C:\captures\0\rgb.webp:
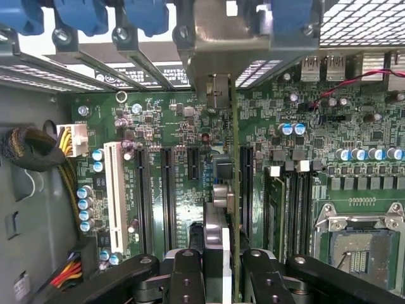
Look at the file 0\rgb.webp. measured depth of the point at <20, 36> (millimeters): 82
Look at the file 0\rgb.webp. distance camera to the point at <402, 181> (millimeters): 193
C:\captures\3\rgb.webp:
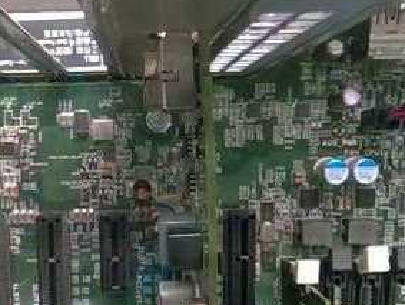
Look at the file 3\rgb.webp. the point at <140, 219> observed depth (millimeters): 185
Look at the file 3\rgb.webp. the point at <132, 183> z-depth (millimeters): 185
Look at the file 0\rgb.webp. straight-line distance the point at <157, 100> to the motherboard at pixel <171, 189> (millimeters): 71
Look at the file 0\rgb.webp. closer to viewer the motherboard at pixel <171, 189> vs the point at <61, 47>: point at <61, 47>
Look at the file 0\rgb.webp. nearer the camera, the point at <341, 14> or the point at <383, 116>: point at <341, 14>
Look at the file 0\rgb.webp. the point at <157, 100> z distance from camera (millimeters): 191
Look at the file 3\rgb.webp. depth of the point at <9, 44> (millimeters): 122
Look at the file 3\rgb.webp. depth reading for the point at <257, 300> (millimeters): 191
